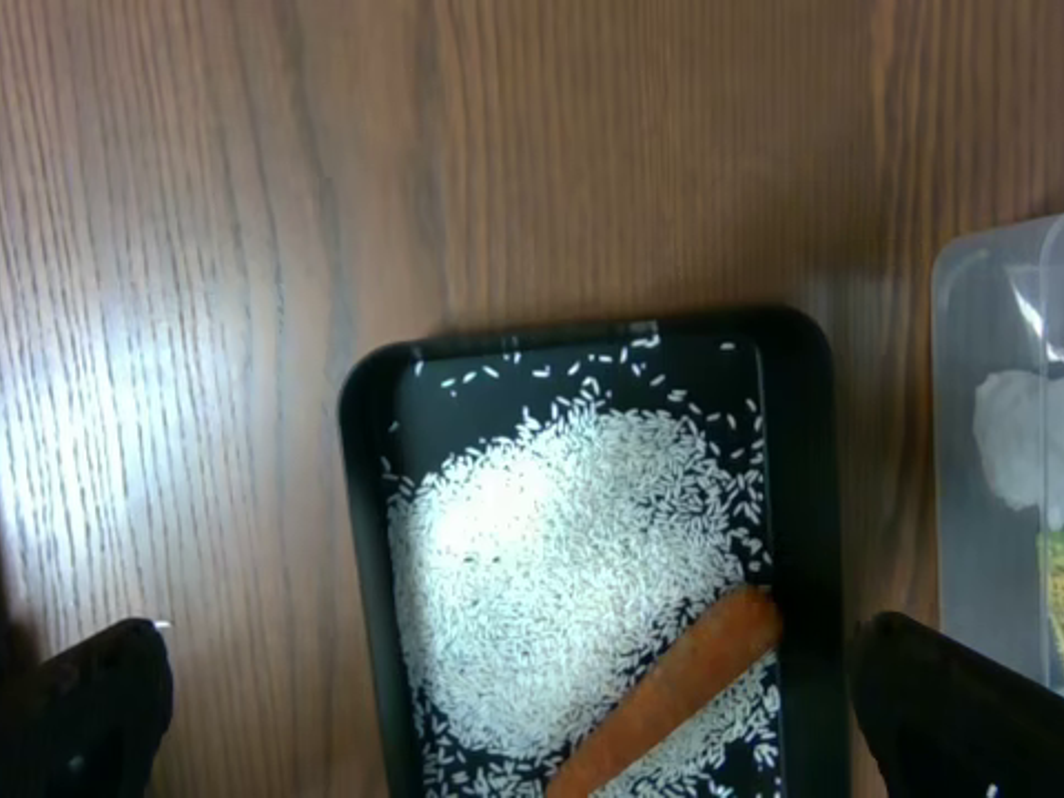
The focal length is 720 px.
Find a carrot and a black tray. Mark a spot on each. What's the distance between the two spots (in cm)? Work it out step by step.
Carrot: at (732, 632), depth ≈ 30.0 cm
Black tray: at (781, 377), depth ≈ 30.6 cm
Offset across the image ≈ 10.9 cm
Depth offset = 30.6 - 30.0 = 0.6 cm
Distance = sqrt(offset across the image^2 + depth offset^2) = sqrt(10.9^2 + 0.6^2) = 10.9 cm
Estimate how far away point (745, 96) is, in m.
0.30
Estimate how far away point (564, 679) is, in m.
0.32
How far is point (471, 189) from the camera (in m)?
0.29
